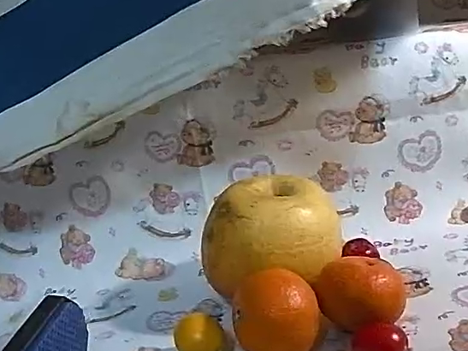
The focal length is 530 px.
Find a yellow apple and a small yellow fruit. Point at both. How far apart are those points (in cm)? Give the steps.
Yellow apple: pixel (265, 220), depth: about 29.6 cm
Small yellow fruit: pixel (199, 336), depth: about 26.3 cm
Offset across the image: about 6.8 cm
Depth offset = 29.6 - 26.3 = 3.3 cm
Total distance = sqrt(offset across the image^2 + depth offset^2) = sqrt(6.8^2 + 3.3^2) = 7.6 cm
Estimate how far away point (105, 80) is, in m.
0.315
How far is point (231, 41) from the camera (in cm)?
30.2
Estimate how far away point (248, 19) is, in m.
0.290
